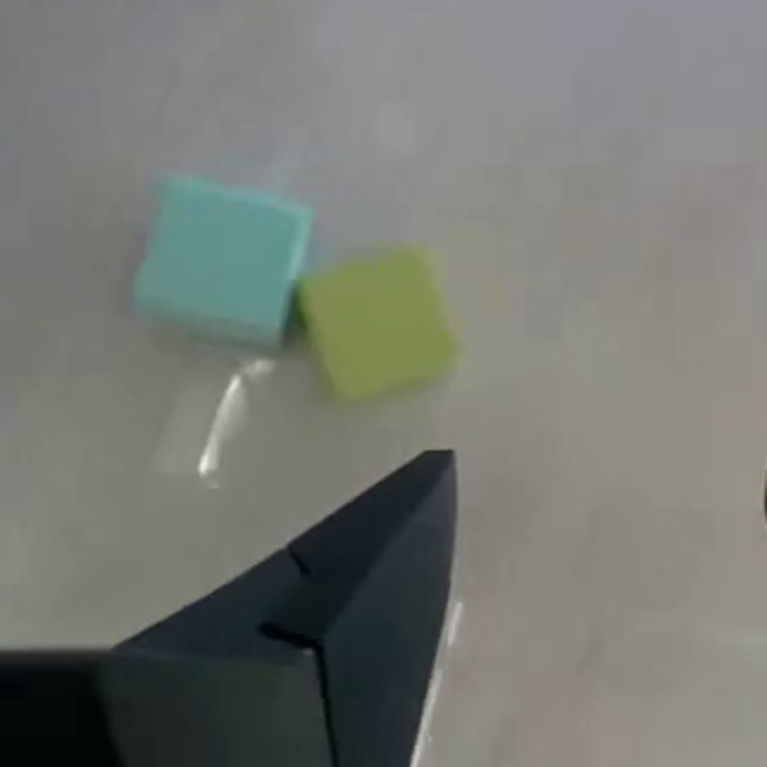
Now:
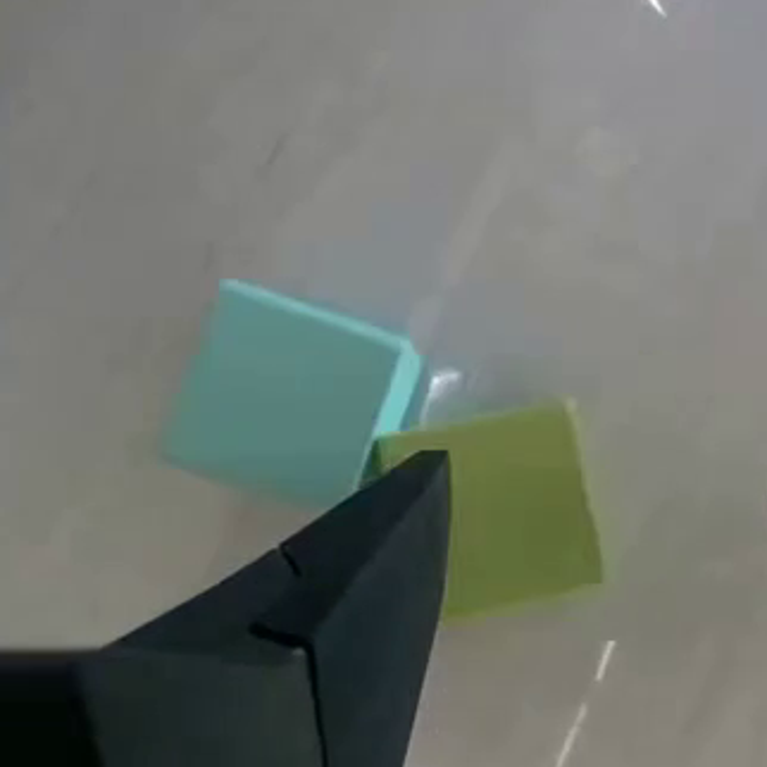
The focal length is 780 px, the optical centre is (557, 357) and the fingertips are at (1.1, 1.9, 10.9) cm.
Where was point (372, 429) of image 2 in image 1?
[286, 274]
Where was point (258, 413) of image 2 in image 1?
[205, 270]
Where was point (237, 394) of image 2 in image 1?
[188, 257]
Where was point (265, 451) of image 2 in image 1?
[214, 296]
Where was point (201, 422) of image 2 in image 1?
[166, 279]
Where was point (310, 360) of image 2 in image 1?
[237, 230]
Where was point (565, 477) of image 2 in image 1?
[423, 300]
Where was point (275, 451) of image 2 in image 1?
[220, 295]
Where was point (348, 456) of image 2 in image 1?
[271, 295]
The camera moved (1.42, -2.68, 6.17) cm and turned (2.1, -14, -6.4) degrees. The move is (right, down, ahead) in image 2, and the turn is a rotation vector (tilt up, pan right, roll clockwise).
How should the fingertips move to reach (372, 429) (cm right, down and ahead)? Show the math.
Same point in image 1: (286, 274)
Lens distortion: small
Corrected for the turn = (286, 274) rotated by (-2.1, 14, 6.4) degrees = (495, 289)
Disparity in y = 289 - 429 = -140 px
Pixels from centre = 289 - 357 = -68 px
Depth = (focal length × move down - pixels from centre × move ahead) / disparity = (780 × (-2.68) - (-68) × 6.17) / (-140) = (-2090.4 - (-419.56)) / (-140) = -1670.84 / (-140) = 11.9 cm
Right of the camera = (x - centre x) × depth / focal length = (372 - 557) × 11.9 / 780 = -2.8 cm
Down from the camera = (y - centre y) × depth / focal length = (429 - 357) × 11.9 / 780 = 1.1 cm
Offset = (right, down, depth) - fingertips = (-2.8, 1.1, 11.9) - (1.1, 1.9, 10.9) = (-3.9, -0.8, 1.0) cm
Would the fingertips close on that exact spot? maybe
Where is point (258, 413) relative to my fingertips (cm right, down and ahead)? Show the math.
Same point in image 1: (205, 270)
Lens distortion: small
Corrected for the turn = (205, 270) rotated by (-2.1, 14, 6.4) degrees = (425, 279)
Disparity in x = 425 - 258 = 167 px
Pixels from centre = 425 - 557 = -132 px
Depth = (focal length × move right - pixels from centre × move ahead) / disparity = (780 × 1.42 - (-132) × 6.17) / 167 = (1107.6 - (-814.44)) / 167 = 1922.04 / 167 = 11.5 cm
Right of the camera = (x - centre x) × depth / focal length = (258 - 557) × 11.5 / 780 = -4.4 cm
Down from the camera = (y - centre y) × depth / focal length = (413 - 357) × 11.5 / 780 = 0.8 cm
Offset = (right, down, depth) - fingertips = (-4.4, 0.8, 11.5) - (1.1, 1.9, 10.9) = (-5.5, -1.1, 0.6) cm
Would the fingertips close on that exact spot? no
